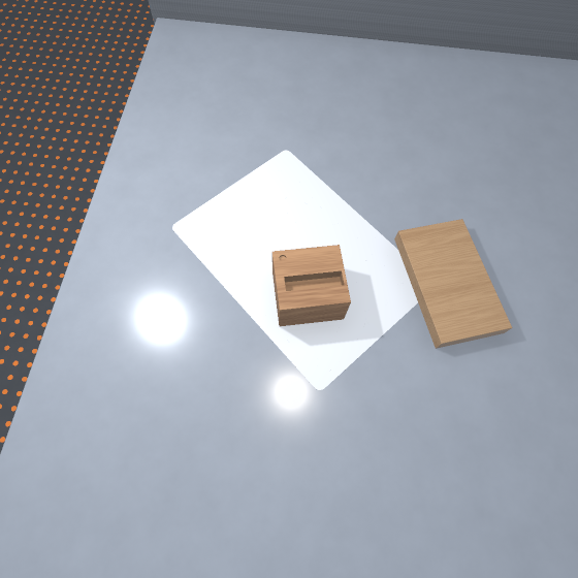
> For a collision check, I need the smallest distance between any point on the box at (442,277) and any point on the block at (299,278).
Approx. 5 inches.
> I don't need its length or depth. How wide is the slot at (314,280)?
Approx. 1 inch.
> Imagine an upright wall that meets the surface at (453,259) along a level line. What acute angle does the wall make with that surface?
Approx. 90 deg.
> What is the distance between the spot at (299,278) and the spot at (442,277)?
Approx. 10 inches.
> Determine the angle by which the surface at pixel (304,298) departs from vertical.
Approx. 90 deg.
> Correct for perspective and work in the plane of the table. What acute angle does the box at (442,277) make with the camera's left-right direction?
Approx. 77 deg.
